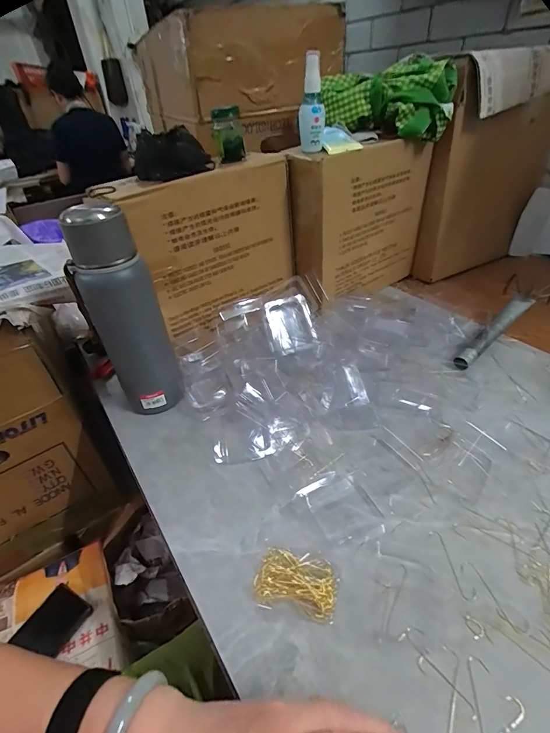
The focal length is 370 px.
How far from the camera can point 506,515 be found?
376 millimetres

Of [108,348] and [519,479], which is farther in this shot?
[108,348]

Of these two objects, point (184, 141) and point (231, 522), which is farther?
point (184, 141)

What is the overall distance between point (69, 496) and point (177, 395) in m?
0.352

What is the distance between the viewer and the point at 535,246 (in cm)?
87.3

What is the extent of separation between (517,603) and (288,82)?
87.5 centimetres

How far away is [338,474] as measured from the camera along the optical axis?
1.406ft

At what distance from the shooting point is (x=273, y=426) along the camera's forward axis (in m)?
0.492

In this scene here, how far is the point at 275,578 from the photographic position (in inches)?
13.07

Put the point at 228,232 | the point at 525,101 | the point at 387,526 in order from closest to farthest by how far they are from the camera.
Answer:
1. the point at 387,526
2. the point at 228,232
3. the point at 525,101

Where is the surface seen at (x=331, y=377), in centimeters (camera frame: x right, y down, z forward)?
(7.9, 1.6, 51.4)

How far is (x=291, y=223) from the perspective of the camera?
2.087 ft

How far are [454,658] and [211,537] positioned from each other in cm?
23.3

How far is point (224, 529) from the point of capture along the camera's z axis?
38.6 cm

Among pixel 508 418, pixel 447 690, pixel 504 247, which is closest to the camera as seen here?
pixel 447 690

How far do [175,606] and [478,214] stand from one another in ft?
3.013

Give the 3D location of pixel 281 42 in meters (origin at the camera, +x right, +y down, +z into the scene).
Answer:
(0.011, -0.589, 0.665)

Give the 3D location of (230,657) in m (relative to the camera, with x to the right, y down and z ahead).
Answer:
(-0.037, 0.239, 0.300)

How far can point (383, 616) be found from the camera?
31.3 cm

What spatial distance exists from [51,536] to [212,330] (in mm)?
523

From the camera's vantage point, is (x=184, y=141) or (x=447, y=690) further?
(x=184, y=141)

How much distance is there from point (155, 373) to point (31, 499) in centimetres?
36.7

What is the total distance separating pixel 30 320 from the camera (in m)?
0.505
